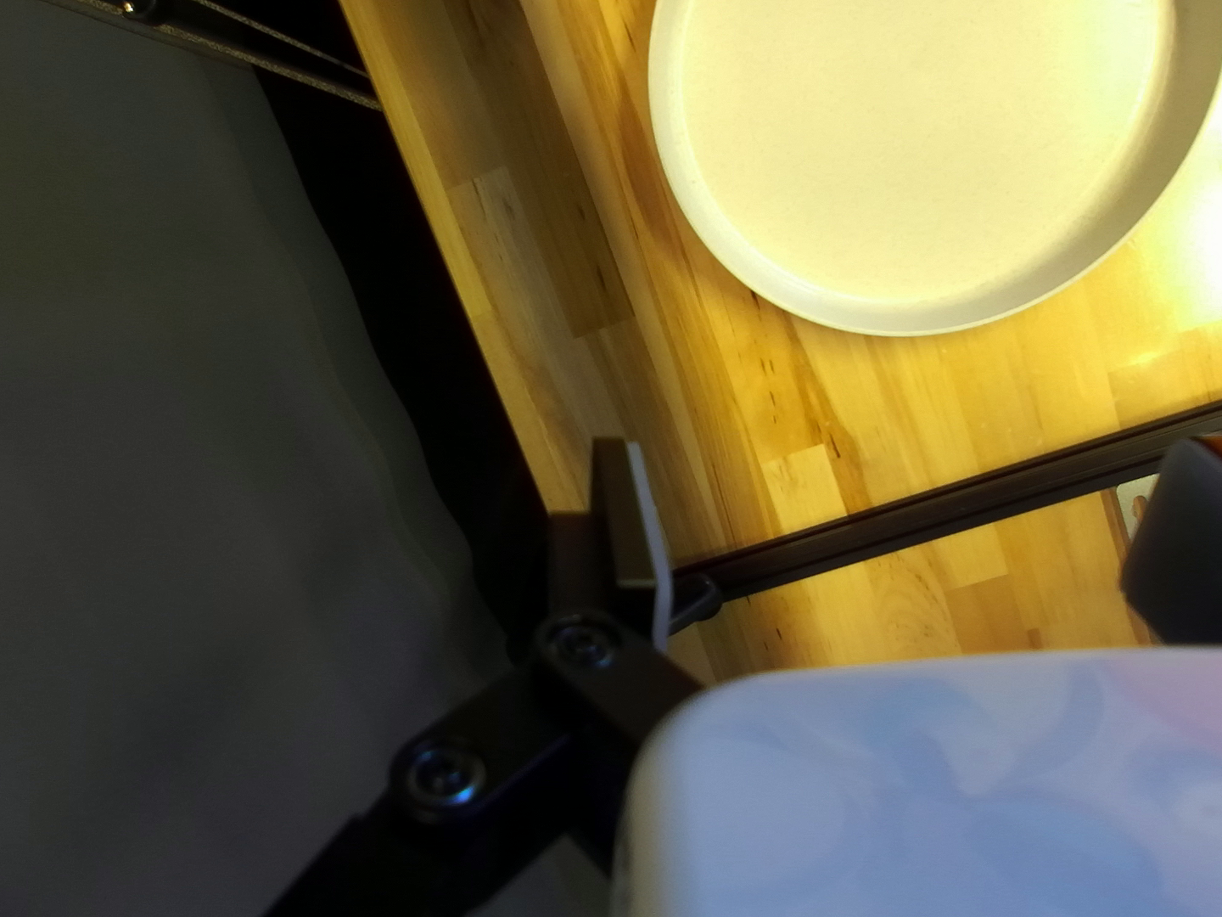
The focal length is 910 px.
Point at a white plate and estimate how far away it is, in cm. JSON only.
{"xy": [921, 148], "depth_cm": 43.1}
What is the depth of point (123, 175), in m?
0.479
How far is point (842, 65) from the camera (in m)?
0.426
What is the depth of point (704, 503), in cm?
50.2
